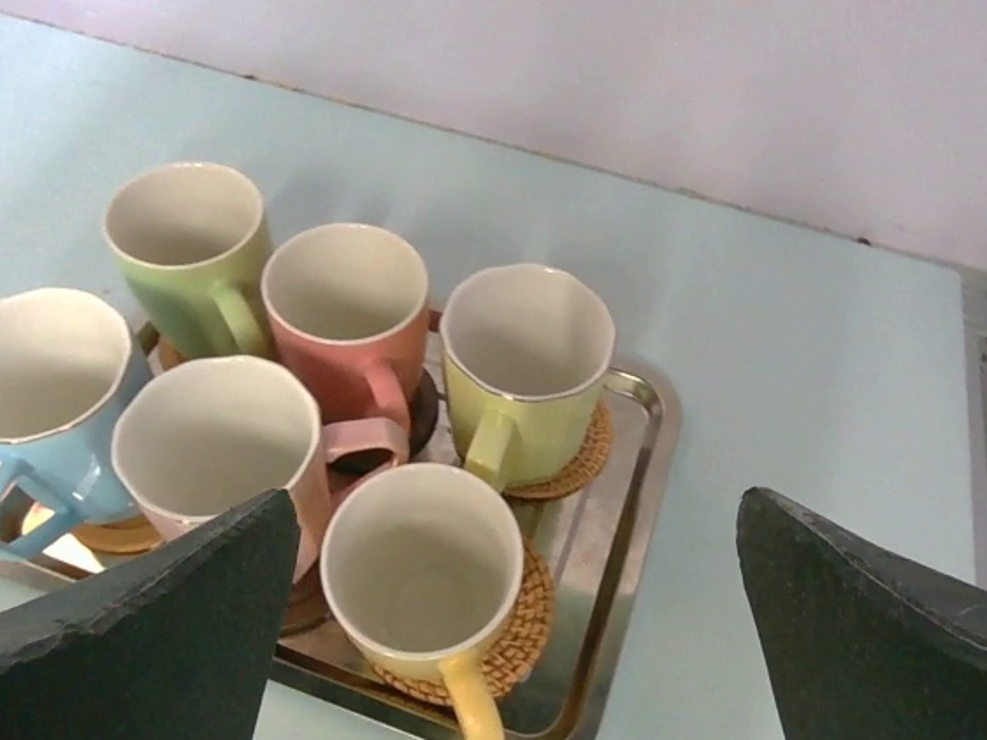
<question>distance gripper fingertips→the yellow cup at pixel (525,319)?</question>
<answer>Around 9.7 inches</answer>
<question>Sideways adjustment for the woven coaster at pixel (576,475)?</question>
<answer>Right 1.3 inches</answer>
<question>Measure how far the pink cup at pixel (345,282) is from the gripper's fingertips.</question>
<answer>Around 11.2 inches</answer>
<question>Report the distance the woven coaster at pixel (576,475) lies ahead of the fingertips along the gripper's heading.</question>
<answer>Around 6.9 inches</answer>
